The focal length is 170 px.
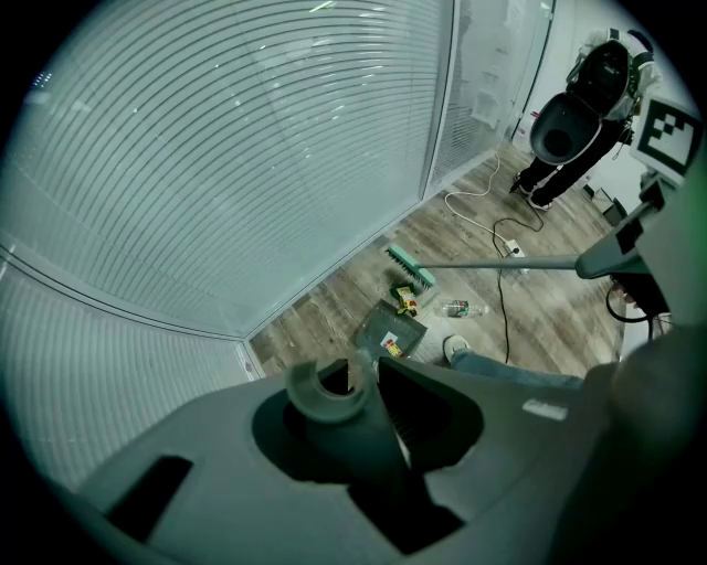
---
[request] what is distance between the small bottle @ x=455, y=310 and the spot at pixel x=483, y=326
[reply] It comes to 17.7cm.
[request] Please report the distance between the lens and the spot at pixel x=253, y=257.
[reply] It's about 48.2cm away.
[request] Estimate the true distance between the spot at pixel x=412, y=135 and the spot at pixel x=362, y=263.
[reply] Around 60.5cm, point to point.
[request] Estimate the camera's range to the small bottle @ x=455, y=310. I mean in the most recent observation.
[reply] 63.7cm or so.
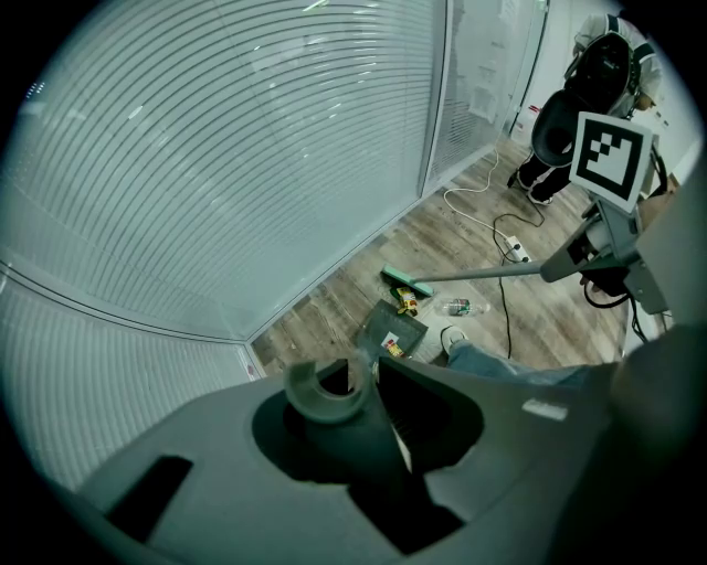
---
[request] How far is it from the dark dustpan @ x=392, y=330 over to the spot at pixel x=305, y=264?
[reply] It's about 46.5cm.
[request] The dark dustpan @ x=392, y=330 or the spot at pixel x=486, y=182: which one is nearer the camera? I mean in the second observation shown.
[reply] The dark dustpan @ x=392, y=330, it seems.
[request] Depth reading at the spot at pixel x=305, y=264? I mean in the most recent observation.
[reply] The camera is 68.9cm from the spot at pixel x=305, y=264.
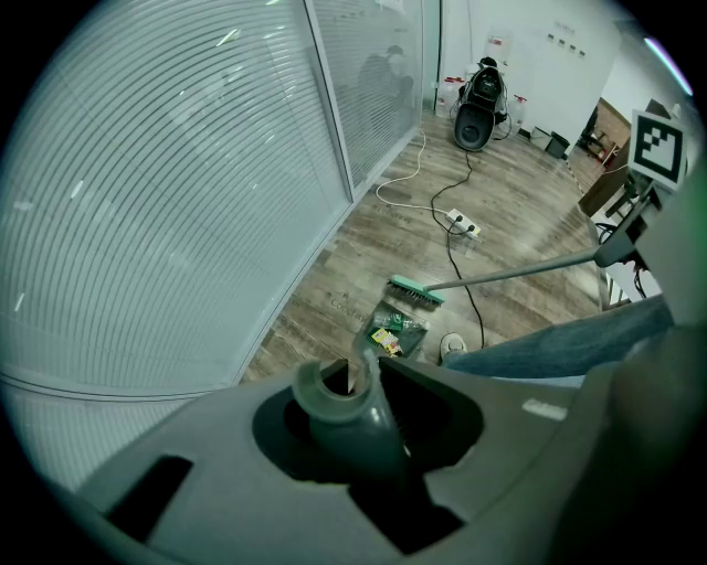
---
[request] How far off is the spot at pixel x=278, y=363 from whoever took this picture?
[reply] Looks like 69.9cm.
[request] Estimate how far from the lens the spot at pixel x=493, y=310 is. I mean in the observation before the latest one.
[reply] The camera is 64.4cm from the spot at pixel x=493, y=310.
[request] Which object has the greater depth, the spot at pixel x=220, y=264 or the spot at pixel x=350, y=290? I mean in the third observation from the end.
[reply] My answer is the spot at pixel x=350, y=290.
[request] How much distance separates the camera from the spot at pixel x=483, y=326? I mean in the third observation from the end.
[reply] It's about 63.8cm away.
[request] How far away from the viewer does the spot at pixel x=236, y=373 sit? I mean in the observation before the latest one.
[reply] 55.5cm, roughly.
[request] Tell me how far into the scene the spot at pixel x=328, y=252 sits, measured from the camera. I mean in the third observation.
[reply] It's 88.0cm away.
